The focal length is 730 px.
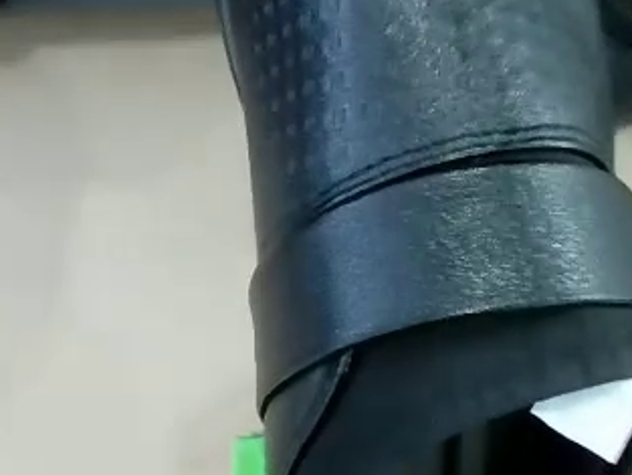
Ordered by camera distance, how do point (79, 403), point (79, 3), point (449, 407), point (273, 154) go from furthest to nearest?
point (79, 403) > point (79, 3) > point (273, 154) > point (449, 407)

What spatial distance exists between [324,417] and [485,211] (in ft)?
0.126

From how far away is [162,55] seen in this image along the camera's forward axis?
13.08 inches

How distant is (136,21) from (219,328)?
5.95 inches

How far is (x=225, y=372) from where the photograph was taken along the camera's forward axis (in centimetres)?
32.4

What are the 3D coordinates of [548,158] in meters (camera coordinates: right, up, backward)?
(0.037, 0.013, -0.111)

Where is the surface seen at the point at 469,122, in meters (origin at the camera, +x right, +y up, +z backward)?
(0.024, 0.018, -0.111)

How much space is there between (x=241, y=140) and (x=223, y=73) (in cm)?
3.3

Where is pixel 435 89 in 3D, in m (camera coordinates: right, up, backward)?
(0.019, 0.023, -0.113)

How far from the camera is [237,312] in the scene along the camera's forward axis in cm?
32.6

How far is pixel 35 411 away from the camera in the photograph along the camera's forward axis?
0.322 metres

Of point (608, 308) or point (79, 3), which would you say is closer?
point (608, 308)

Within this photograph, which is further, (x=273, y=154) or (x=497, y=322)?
(x=273, y=154)

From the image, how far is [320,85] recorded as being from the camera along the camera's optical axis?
0.393 feet

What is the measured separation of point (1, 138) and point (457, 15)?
0.277m

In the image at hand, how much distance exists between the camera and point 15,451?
1.052ft

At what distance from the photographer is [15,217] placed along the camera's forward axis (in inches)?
12.89

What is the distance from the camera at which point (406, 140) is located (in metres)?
0.111

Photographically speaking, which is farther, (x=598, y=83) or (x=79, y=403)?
(x=79, y=403)

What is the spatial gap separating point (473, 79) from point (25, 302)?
272 mm

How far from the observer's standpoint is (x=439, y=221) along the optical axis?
0.106 meters

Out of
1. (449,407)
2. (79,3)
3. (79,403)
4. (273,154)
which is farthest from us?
(79,403)

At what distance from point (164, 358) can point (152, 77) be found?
131mm
